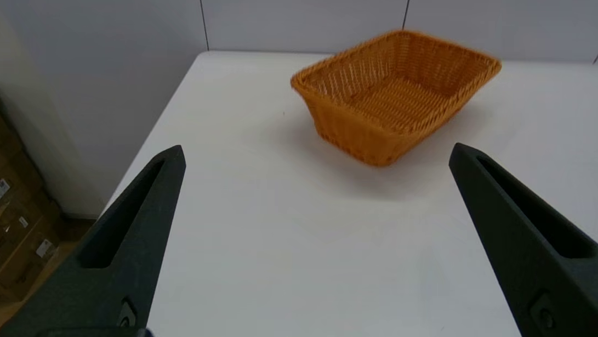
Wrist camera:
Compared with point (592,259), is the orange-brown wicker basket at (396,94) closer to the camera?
No.
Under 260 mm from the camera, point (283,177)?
No.
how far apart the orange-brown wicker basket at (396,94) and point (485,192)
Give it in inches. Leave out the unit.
21.5
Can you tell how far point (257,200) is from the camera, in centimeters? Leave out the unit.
43.7
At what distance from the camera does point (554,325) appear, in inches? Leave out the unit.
2.9
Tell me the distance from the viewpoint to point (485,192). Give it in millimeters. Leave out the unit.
102
